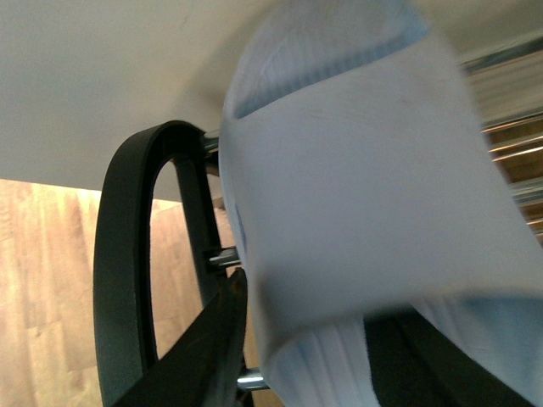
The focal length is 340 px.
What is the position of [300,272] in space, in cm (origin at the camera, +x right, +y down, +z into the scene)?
(0.7, 1.6, 8.6)

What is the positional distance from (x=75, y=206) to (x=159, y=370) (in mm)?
783

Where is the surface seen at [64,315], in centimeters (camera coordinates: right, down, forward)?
(-43.7, 22.8, 71.0)

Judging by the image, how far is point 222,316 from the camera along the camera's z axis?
0.077 meters

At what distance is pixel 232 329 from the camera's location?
0.256 ft

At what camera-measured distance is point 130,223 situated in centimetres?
10.1

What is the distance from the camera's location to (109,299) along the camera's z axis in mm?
94

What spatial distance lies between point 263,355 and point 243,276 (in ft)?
0.075

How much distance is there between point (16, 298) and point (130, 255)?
863mm

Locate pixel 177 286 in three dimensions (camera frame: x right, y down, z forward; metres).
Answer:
(-0.190, 0.159, 0.687)

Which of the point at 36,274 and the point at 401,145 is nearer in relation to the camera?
the point at 401,145

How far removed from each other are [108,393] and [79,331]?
73.6 cm

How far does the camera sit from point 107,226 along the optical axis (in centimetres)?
10.2

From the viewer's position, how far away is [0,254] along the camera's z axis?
77.3 cm

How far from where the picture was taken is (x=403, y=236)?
3.25 inches

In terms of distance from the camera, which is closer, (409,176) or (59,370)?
(409,176)

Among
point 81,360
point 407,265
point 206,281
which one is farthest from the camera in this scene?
point 81,360

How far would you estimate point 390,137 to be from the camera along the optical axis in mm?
95

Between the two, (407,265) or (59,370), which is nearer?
(407,265)

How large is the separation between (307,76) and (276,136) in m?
0.029

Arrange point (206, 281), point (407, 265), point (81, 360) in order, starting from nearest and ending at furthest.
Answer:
1. point (407, 265)
2. point (206, 281)
3. point (81, 360)

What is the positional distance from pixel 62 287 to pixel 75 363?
158 millimetres

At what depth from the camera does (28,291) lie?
74.3 cm
